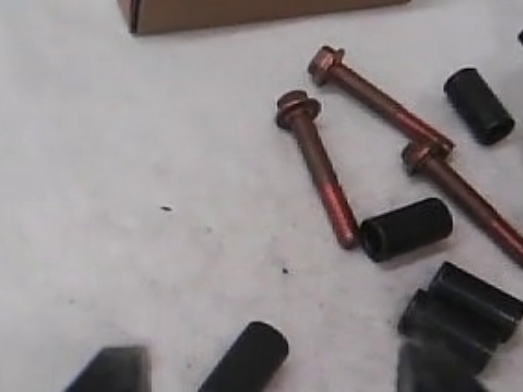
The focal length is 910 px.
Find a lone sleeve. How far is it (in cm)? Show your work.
Pixel: (241, 374)
Edges: (219, 359), (263, 390)
Span in the image = √((263 - 219)² + (390 - 359)²) = 54 px
Actual span ≈ 1.8 cm
Distance from the camera = focal length × actual span / span in the image = 910 × 1.8 / 54 = 30.3 cm
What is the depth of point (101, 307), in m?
0.322
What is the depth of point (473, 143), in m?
0.416
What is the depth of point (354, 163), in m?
0.393
